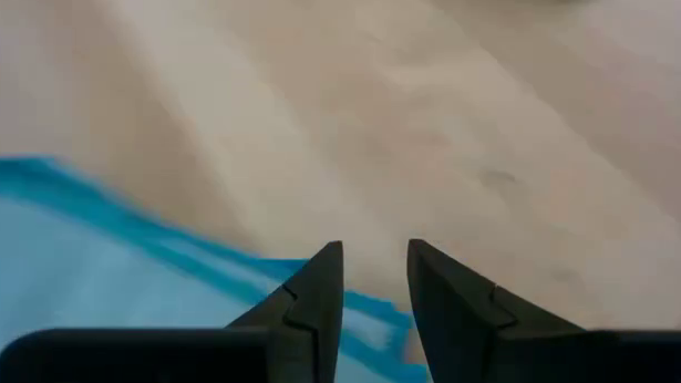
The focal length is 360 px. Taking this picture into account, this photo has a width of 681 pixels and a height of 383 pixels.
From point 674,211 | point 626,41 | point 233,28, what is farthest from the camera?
point 233,28

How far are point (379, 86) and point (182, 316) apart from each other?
0.453 ft

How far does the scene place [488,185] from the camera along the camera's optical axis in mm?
154

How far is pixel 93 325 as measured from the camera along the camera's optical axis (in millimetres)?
152

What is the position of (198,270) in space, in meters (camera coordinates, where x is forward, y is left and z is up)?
(0.155, 0.062, -0.035)

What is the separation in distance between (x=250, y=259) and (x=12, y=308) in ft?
0.369

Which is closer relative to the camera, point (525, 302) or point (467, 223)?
point (525, 302)

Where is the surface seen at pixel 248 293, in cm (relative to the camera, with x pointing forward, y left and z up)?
(14.9, 3.8, -4.3)

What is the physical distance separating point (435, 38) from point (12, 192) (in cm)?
23.0

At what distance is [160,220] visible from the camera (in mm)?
166

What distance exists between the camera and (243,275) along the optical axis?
0.152 m

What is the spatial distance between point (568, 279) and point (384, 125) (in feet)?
0.325

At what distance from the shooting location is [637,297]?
0.133 metres

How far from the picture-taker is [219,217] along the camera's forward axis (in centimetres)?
16.4

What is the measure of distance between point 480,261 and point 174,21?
210 millimetres

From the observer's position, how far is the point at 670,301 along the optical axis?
131 mm

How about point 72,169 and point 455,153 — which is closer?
point 455,153

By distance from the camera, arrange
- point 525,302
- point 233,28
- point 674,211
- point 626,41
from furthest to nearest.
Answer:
point 233,28 > point 626,41 > point 674,211 > point 525,302

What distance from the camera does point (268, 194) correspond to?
0.165 m

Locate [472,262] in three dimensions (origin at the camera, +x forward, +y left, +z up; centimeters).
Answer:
(14.4, -5.3, -2.9)

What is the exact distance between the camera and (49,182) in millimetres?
180

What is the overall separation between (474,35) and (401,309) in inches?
5.46

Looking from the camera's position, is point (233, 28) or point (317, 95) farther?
point (233, 28)
